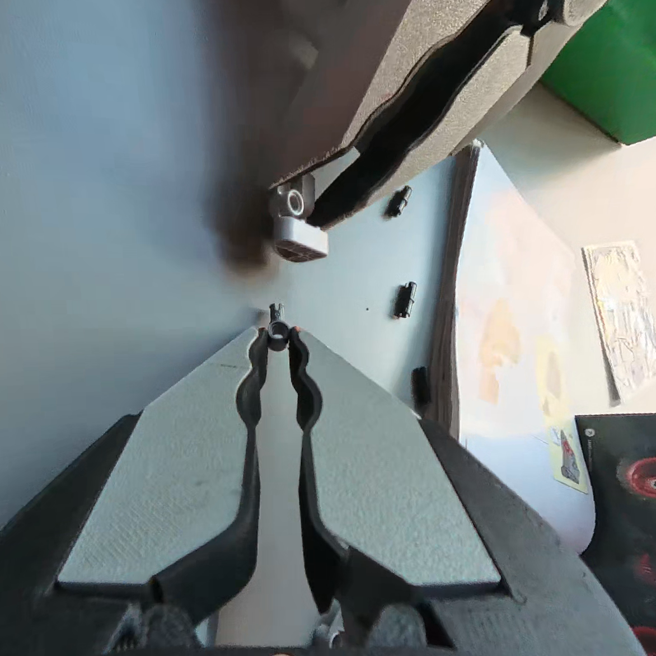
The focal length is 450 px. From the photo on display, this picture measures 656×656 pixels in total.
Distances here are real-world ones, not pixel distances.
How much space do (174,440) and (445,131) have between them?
0.14m

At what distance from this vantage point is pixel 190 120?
152 mm

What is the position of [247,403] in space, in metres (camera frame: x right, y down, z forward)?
(-0.019, 0.018, 0.101)

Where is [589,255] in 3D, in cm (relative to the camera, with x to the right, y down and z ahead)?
(18.1, -4.7, 35.0)

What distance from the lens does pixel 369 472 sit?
0.08 m

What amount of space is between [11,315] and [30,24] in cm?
8.1

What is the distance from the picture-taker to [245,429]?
89 mm

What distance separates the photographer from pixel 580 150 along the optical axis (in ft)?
1.22

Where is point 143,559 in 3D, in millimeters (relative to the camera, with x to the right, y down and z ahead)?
(-28, 34, 61)

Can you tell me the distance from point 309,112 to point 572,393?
249mm

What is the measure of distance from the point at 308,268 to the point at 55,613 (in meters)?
0.14

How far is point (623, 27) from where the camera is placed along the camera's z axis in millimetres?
283

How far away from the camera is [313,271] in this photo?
17.5 cm

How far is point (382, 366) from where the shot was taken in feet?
0.62

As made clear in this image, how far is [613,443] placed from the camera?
0.27 meters

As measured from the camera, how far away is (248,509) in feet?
0.23
